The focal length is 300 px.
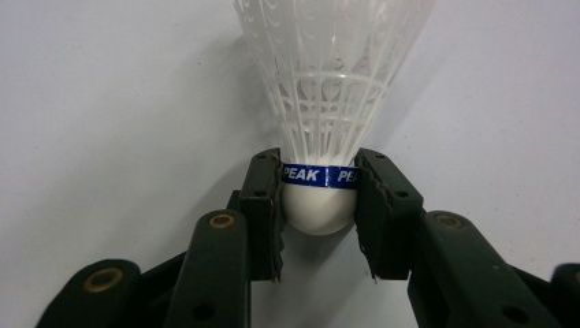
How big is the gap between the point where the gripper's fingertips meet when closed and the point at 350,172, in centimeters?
3.4

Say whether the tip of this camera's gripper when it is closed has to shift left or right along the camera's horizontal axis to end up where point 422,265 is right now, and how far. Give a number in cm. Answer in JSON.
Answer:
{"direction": "right", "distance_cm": 2.0}

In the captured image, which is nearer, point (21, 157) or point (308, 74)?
point (308, 74)

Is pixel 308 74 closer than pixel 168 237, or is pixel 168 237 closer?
pixel 308 74

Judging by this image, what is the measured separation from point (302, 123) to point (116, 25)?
0.327 feet

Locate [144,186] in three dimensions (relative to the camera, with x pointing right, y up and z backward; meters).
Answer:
(-0.053, -0.008, -0.108)

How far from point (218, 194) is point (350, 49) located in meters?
0.068

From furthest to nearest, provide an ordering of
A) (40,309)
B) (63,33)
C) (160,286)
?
1. (63,33)
2. (40,309)
3. (160,286)

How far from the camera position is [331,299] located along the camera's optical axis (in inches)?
4.03

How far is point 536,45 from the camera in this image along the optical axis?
129 mm

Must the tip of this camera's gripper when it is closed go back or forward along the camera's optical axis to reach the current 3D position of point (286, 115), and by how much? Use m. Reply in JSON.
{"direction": "back", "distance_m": 0.037}

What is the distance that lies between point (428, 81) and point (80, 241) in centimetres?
14.6

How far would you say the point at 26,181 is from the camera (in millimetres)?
106

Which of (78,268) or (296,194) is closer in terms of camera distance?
(296,194)

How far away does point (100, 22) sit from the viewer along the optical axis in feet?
0.400

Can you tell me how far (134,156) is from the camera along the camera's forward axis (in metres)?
0.110

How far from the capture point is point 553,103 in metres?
0.124

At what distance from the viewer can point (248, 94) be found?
4.64 inches

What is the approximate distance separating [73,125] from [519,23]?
0.192 meters

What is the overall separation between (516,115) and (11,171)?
196 millimetres

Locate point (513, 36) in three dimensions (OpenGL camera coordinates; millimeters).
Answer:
(99, 57, -130)

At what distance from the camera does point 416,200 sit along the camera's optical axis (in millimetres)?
67

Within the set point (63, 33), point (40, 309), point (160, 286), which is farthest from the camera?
point (63, 33)

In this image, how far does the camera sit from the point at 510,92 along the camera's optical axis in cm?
12.4

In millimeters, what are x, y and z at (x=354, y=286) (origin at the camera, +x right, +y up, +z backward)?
(23, -43, -104)

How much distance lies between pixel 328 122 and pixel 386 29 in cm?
2.6

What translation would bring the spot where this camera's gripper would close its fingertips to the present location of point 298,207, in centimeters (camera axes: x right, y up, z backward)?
(-0.7, -0.4, 3.4)
